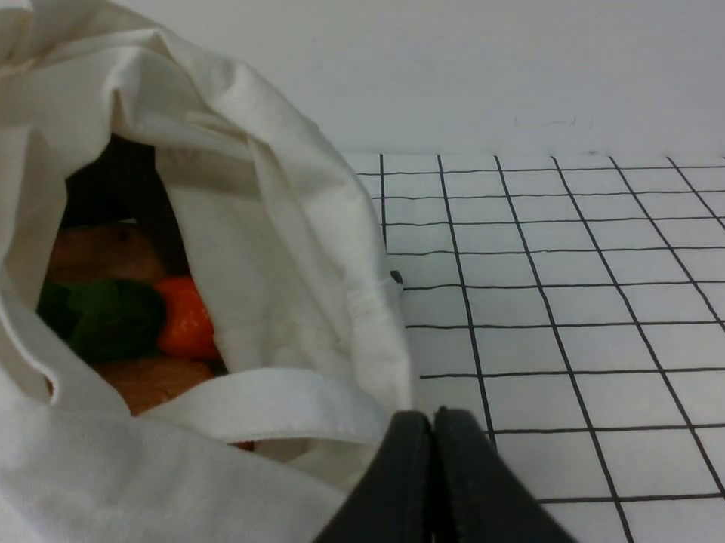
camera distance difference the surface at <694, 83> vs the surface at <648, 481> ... 24.9 cm
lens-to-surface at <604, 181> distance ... 54.6 cm
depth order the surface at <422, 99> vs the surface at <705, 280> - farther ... The surface at <422, 99>
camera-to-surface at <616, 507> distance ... 29.1 cm
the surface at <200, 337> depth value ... 32.3 cm
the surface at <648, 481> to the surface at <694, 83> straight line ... 38.0 cm
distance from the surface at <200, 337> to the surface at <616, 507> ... 20.1 cm
